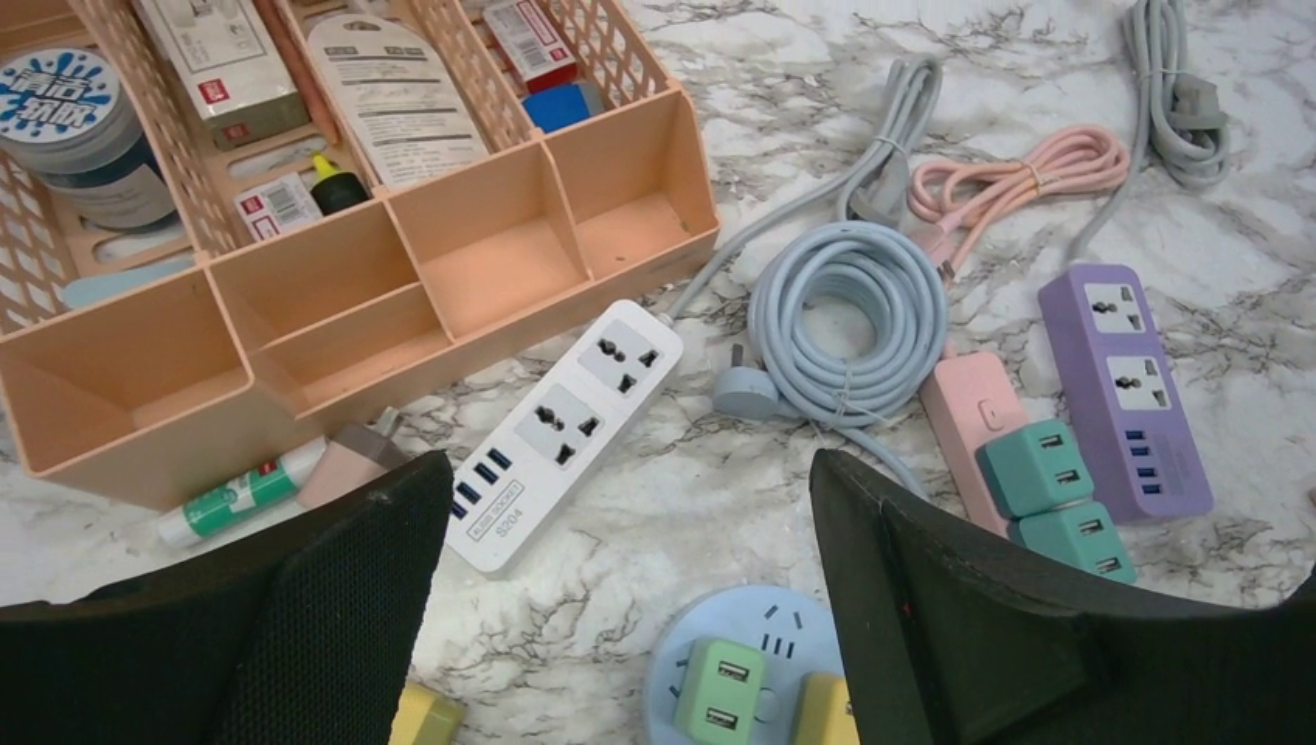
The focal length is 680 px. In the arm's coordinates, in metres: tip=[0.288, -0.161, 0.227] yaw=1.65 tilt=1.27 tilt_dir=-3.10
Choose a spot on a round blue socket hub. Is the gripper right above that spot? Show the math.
Round blue socket hub: at (761, 616)
Where the gripper would land: (597, 574)
Error right in the picture ≈ 0.078 m
Error up in the picture ≈ -0.022 m
Picture right, in the arm's axes = (cos(yaw), sin(yaw)) = (cos(1.65), sin(1.65)) = (-0.079, 0.997)
Picture up, in the arm's axes = (-sin(yaw), cos(yaw)) = (-0.997, -0.079)
Move = error right * picture right + error up * picture up = 0.078 * (-0.079, 0.997) + (-0.022) * (-0.997, -0.079) = (0.016, 0.080) m
New position = tip + move = (0.288, -0.161) + (0.016, 0.080) = (0.304, -0.081) m
Length of the move = sqrt(0.016^2 + 0.080^2) = 0.082 m
Lined up (within 0.02 m)? 0.082 >= 0.02, so no
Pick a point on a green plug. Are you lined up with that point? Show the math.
Green plug: at (723, 671)
Where the gripper would land: (597, 574)
Error right in the picture ≈ 0.050 m
Error up in the picture ≈ -0.045 m
Picture right, in the arm's axes = (cos(yaw), sin(yaw)) = (cos(1.65), sin(1.65)) = (-0.079, 0.997)
Picture up, in the arm's axes = (-sin(yaw), cos(yaw)) = (-0.997, -0.079)
Move = error right * picture right + error up * picture up = 0.050 * (-0.079, 0.997) + (-0.045) * (-0.997, -0.079) = (0.041, 0.053) m
New position = tip + move = (0.288, -0.161) + (0.041, 0.053) = (0.329, -0.108) m
Length of the move = sqrt(0.041^2 + 0.053^2) = 0.067 m
Lined up (within 0.02 m)? 0.067 >= 0.02, so no
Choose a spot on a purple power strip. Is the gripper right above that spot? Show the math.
Purple power strip: at (1125, 407)
Where the gripper would land: (597, 574)
Error right in the picture ≈ 0.300 m
Error up in the picture ≈ 0.093 m
Picture right, in the arm's axes = (cos(yaw), sin(yaw)) = (cos(1.65), sin(1.65)) = (-0.079, 0.997)
Picture up, in the arm's axes = (-sin(yaw), cos(yaw)) = (-0.997, -0.079)
Move = error right * picture right + error up * picture up = 0.300 * (-0.079, 0.997) + 0.093 * (-0.997, -0.079) = (-0.116, 0.292) m
New position = tip + move = (0.288, -0.161) + (-0.116, 0.292) = (0.172, 0.131) m
Length of the move = sqrt((-0.116)^2 + 0.292^2) = 0.314 m
Lined up (within 0.02 m)? 0.314 >= 0.02, so no
